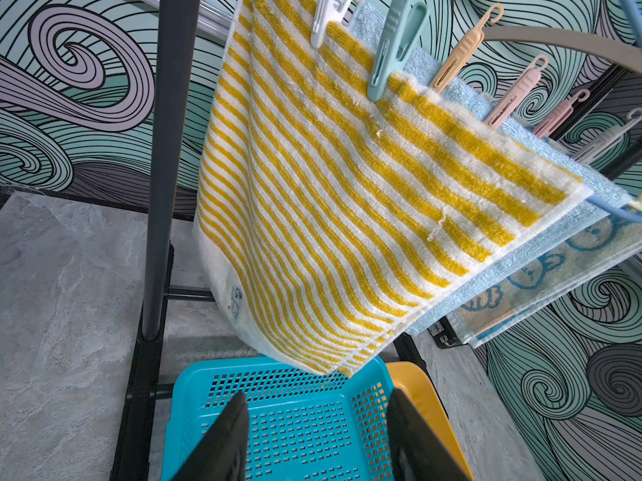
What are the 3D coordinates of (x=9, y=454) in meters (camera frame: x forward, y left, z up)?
(0.297, 0.355, -0.228)

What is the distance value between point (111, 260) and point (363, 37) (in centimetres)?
52.7

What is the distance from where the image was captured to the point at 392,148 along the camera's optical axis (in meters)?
0.19

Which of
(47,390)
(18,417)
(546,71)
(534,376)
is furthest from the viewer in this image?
(534,376)

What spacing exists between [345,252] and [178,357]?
36.5cm

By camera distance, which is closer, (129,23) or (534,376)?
(129,23)

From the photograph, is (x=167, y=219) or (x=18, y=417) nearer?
(x=167, y=219)

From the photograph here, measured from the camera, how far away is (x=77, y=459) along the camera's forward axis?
1.040 ft

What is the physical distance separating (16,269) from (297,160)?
1.581 feet

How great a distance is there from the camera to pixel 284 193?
0.28 meters

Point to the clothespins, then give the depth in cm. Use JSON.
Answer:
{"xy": [394, 45], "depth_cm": 17.5}

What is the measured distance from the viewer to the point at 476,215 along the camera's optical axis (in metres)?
0.17

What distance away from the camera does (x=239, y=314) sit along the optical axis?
391 mm

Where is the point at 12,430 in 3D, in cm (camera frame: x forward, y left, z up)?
(30.9, 36.5, -21.0)

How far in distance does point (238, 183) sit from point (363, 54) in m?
0.22

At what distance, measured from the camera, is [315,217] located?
0.26 meters

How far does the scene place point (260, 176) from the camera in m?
0.30

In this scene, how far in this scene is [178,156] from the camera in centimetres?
22.4
